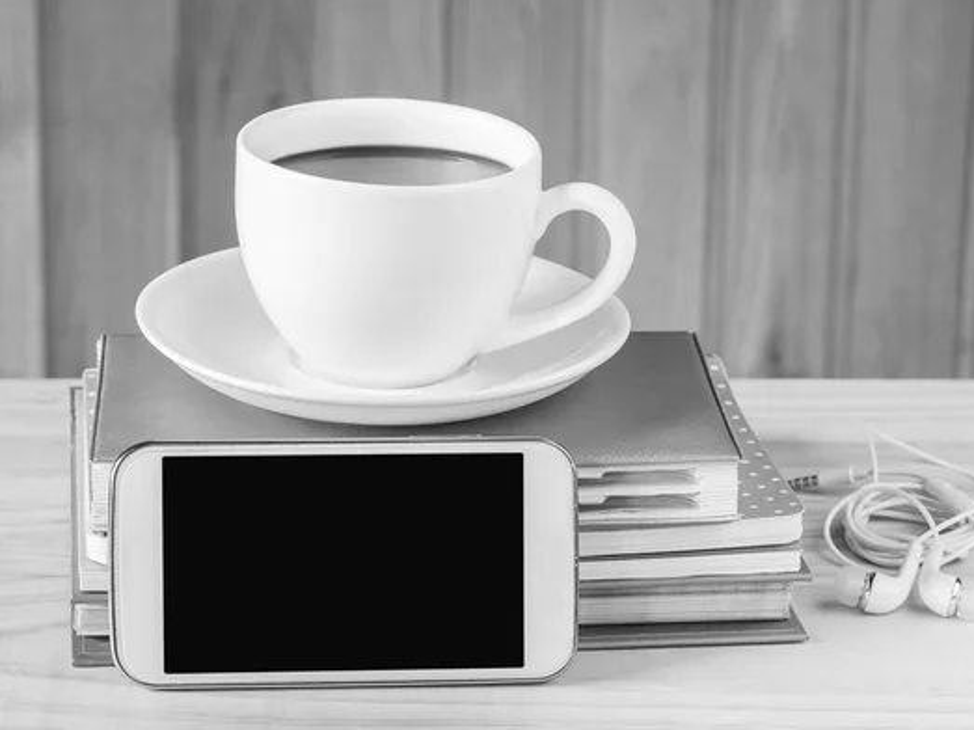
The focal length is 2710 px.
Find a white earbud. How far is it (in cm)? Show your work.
Location: (878, 585)
Edge pixels: (838, 596), (915, 576)
Span in the image = sqrt((915 - 838)^2 + (596 - 576)^2) = 80 px
Physical span ≈ 2.4 cm
Depth = focal length * physical span / span in the image = 2710 * 2.4 / 80 = 81.3 cm
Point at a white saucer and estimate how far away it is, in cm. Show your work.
Location: (267, 371)
Edge pixels: (144, 334), (606, 360)
Span in the image = sqrt((606 - 144)^2 + (360 - 334)^2) = 463 px
Physical span ≈ 14.6 cm
Depth = focal length * physical span / span in the image = 2710 * 14.6 / 463 = 85.5 cm
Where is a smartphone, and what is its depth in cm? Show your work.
Location: (345, 561)
Edge pixels: (110, 568), (576, 557)
Span in the image = sqrt((576 - 110)^2 + (568 - 557)^2) = 466 px
Physical span ≈ 13.3 cm
Depth = focal length * physical span / span in the image = 2710 * 13.3 / 466 = 77.3 cm
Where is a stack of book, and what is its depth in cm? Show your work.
Location: (630, 460)
Edge pixels: (71, 432), (798, 516)
Span in the image = sqrt((798 - 71)^2 + (516 - 432)^2) = 732 px
Physical span ≈ 22.1 cm
Depth = focal length * physical span / span in the image = 2710 * 22.1 / 732 = 81.8 cm
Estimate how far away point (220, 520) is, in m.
0.771
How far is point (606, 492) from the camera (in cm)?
80.7
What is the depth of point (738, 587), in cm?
81.9
